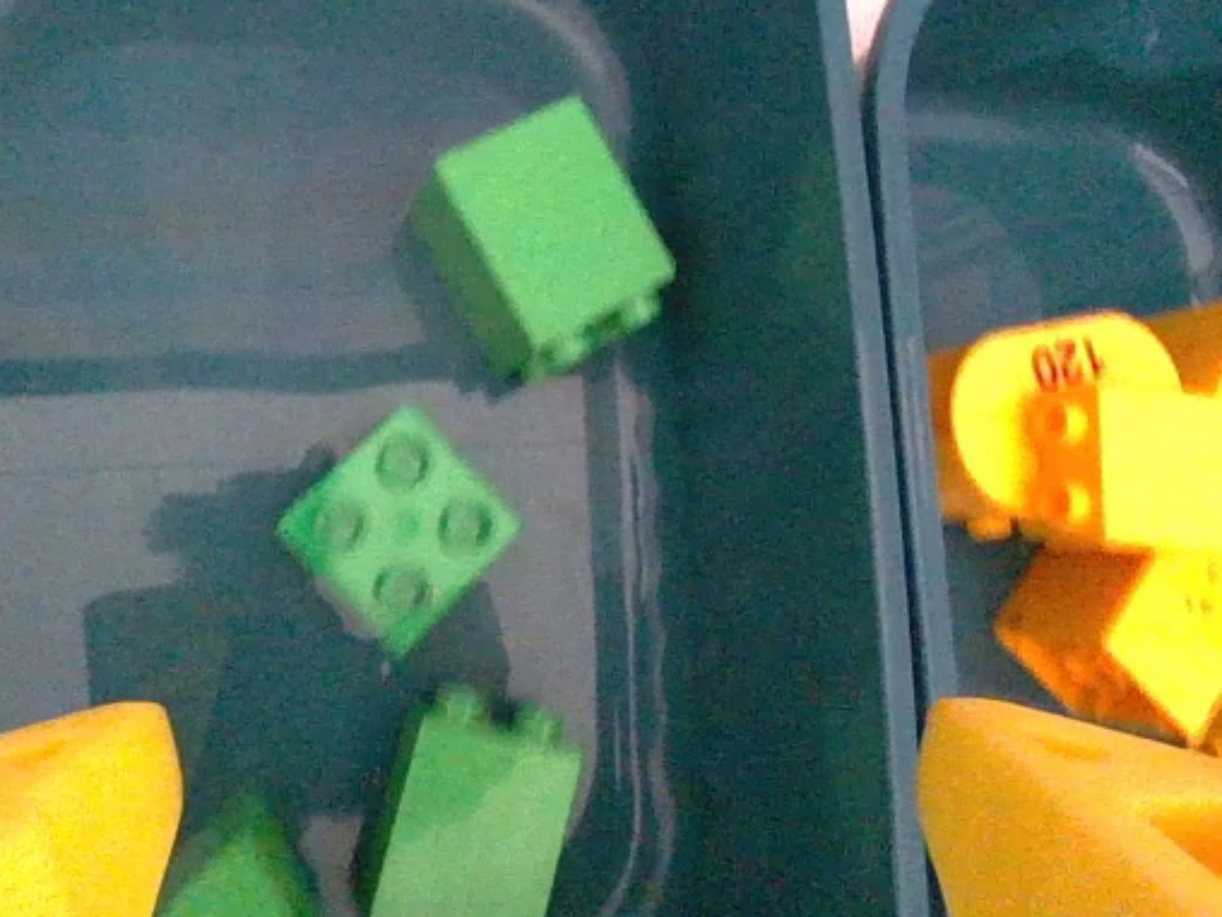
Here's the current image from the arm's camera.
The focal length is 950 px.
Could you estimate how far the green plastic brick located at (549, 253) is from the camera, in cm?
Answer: 16.9 centimetres
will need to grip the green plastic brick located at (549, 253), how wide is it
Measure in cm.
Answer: 4.1 centimetres
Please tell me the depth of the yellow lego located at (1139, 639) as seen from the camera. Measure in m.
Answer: 0.195 metres
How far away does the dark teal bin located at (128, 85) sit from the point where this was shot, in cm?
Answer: 18.1 centimetres
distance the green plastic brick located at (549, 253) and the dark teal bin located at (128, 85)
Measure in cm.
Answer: 8.9 centimetres
